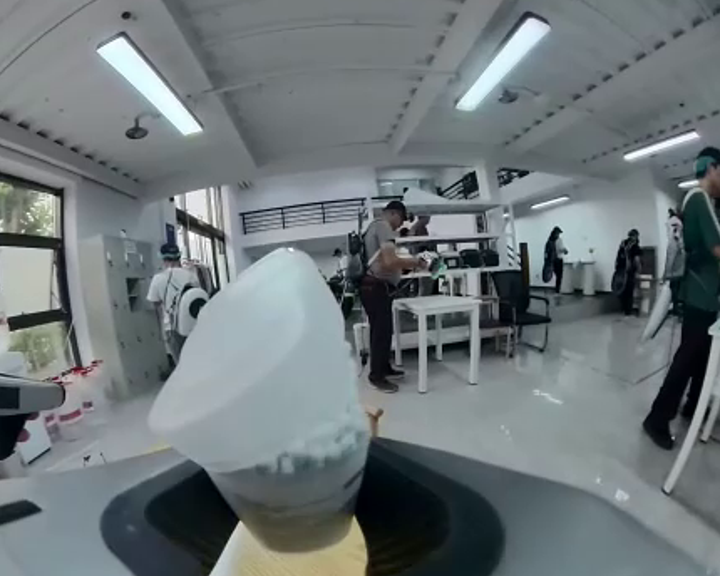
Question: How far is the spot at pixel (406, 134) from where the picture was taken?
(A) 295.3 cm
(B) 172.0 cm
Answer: (A)

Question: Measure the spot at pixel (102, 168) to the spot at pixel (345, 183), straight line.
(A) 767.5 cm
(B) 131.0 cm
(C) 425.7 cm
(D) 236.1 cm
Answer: (C)

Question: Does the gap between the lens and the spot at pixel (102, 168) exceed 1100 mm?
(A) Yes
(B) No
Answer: (A)

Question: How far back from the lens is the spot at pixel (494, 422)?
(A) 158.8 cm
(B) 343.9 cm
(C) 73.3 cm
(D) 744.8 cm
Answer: (A)

